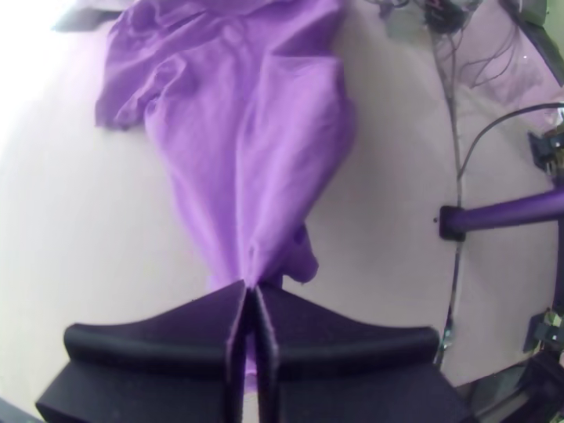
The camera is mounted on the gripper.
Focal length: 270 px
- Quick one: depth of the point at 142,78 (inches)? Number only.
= 11.4
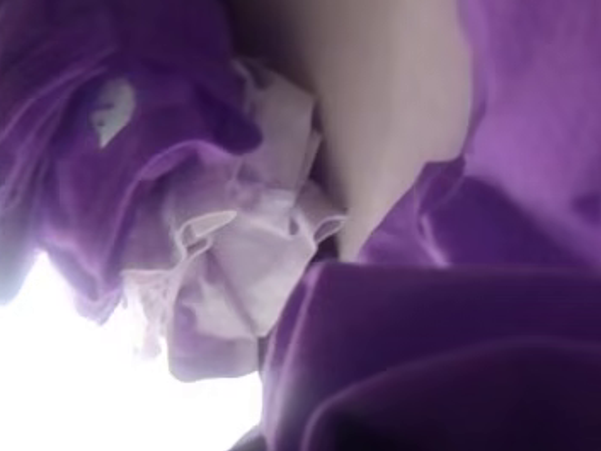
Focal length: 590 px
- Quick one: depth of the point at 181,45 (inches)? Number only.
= 11.7
